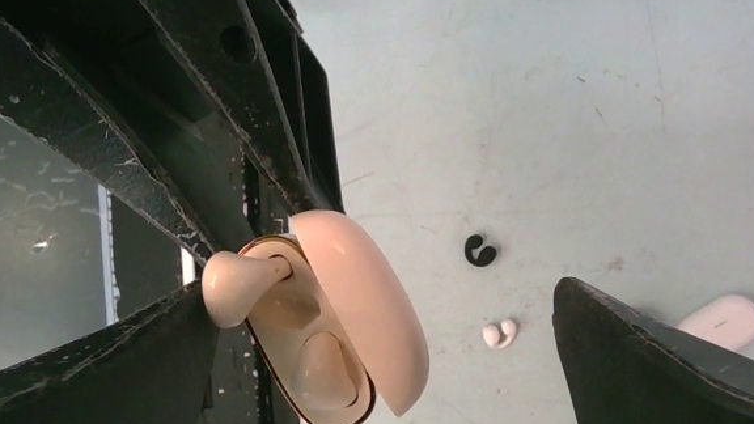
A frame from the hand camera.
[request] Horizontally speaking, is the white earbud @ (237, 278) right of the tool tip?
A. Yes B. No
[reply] B.
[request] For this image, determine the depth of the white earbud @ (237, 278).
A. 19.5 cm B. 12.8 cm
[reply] B.
